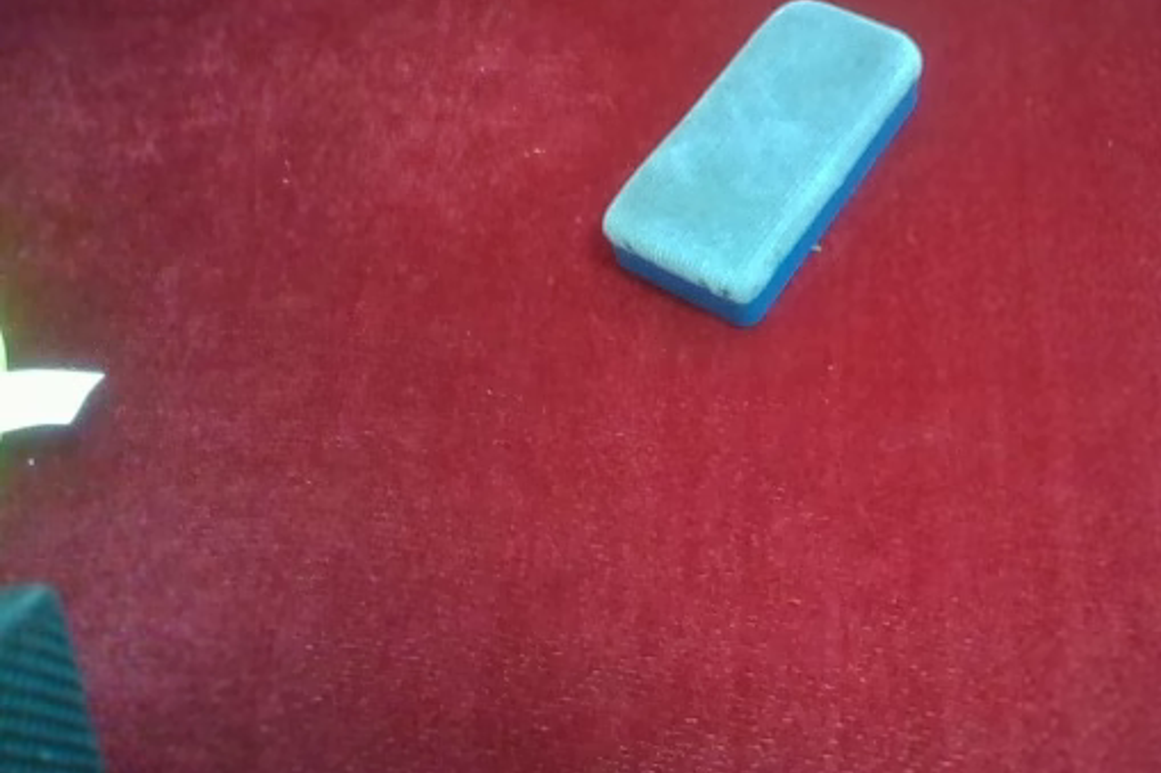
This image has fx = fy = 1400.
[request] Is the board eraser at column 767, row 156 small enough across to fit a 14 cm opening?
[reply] yes
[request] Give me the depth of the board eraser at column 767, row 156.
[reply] approx. 17.0 in
